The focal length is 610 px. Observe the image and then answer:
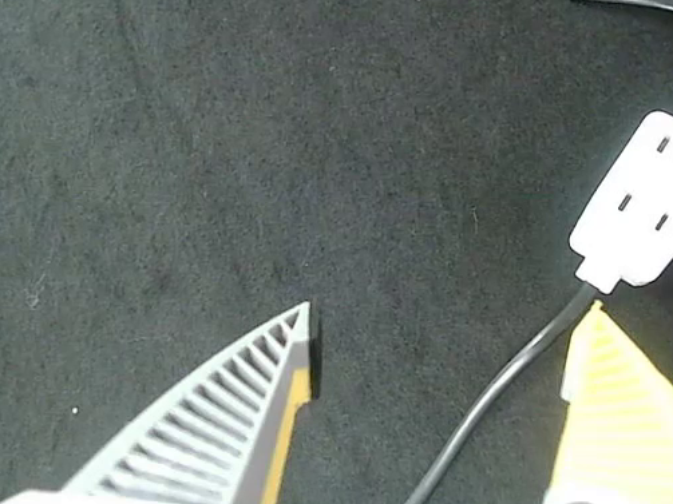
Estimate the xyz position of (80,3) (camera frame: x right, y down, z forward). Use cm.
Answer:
(-12.1, -11.8, 28.8)

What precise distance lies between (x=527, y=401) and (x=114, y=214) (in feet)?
0.611

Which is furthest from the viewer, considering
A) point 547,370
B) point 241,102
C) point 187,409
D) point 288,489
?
point 241,102

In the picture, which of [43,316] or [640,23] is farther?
[43,316]

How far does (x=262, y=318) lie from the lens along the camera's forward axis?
24.4 cm

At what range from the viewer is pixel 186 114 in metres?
0.264

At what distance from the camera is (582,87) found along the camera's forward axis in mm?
218

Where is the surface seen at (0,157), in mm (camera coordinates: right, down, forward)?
(-159, -45, 291)

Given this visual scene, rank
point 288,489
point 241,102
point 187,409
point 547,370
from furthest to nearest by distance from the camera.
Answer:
point 241,102
point 288,489
point 547,370
point 187,409

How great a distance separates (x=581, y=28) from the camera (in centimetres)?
22.0

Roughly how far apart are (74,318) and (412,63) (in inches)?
7.09

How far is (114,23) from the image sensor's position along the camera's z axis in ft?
0.921

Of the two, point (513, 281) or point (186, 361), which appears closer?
point (513, 281)

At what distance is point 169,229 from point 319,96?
8.5cm

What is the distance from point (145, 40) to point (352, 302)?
0.153 m

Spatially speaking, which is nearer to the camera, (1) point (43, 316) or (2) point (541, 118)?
(2) point (541, 118)

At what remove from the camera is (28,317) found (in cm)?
27.6

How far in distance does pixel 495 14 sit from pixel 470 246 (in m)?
0.090

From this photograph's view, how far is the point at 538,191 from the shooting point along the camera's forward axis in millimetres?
218

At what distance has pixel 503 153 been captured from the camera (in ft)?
0.732

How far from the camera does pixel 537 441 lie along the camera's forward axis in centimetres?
21.0

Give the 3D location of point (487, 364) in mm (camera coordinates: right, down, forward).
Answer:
(54, 40, 218)
